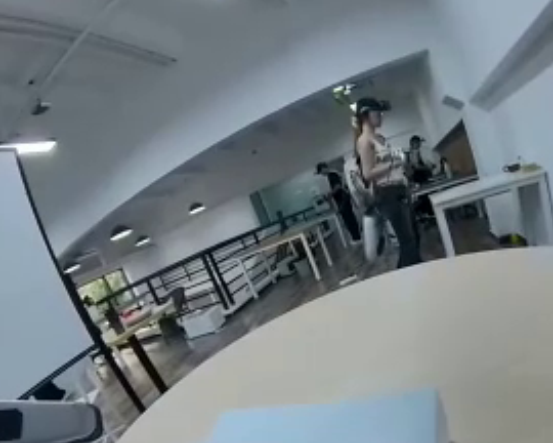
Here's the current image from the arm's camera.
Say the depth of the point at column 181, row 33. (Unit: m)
3.57 metres
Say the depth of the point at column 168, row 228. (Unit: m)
5.37 metres
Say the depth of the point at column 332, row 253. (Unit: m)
5.62 metres
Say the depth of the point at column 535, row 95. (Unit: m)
1.50 metres
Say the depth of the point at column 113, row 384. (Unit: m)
3.32 metres
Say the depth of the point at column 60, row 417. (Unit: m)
0.16 metres
